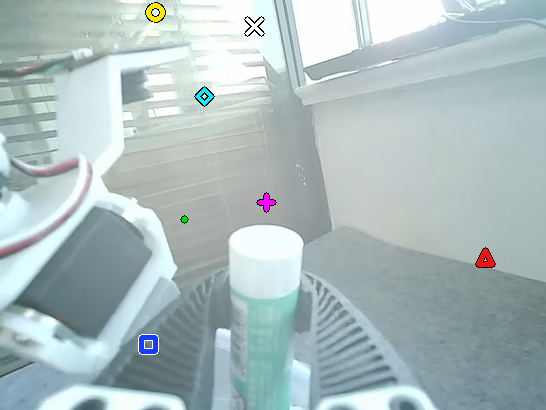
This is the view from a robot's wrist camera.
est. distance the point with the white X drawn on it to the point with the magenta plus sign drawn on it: 31 centimetres
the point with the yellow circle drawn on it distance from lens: 59 centimetres
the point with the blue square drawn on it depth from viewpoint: 9 centimetres
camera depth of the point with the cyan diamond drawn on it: 65 centimetres
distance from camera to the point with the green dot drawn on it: 65 centimetres
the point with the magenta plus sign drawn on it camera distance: 72 centimetres
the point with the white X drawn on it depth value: 67 centimetres
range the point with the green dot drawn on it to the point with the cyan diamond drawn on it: 21 centimetres
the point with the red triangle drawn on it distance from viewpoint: 49 centimetres
